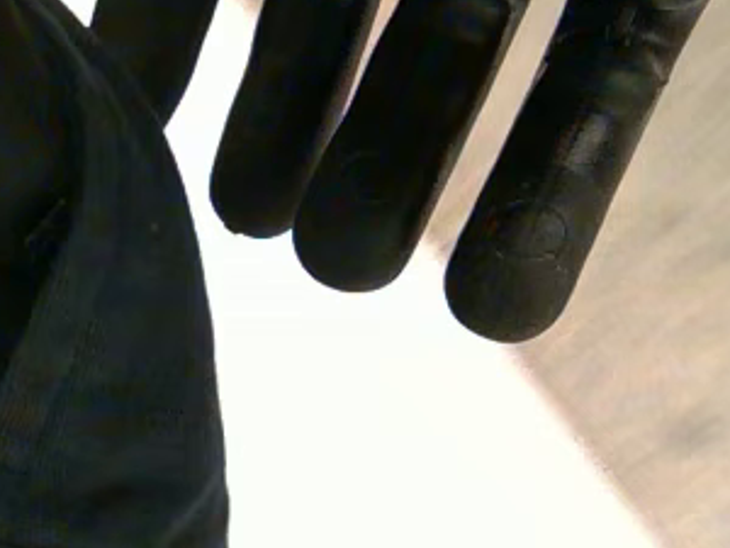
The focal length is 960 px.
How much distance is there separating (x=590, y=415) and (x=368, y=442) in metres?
0.23

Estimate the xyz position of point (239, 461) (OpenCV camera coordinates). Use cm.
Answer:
(-5.8, 8.6, 43.5)

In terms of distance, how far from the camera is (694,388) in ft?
2.13

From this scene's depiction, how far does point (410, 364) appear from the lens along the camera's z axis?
0.60 metres

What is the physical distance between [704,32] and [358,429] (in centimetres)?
33.6

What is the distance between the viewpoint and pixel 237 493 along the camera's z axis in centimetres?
42.1

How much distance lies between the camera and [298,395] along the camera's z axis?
50.2 cm

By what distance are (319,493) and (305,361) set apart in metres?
0.09

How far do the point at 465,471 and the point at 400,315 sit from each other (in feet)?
0.39

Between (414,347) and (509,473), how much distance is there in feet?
0.32

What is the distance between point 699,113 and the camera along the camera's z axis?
641 mm

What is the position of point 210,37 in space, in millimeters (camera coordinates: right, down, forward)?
(-120, -183, 742)

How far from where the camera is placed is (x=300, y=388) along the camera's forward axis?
0.51 m

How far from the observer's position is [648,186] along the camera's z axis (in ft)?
2.16

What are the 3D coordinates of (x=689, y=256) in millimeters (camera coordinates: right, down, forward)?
(204, -10, 648)

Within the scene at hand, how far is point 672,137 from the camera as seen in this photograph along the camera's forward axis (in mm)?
651

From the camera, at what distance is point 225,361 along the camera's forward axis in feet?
1.56
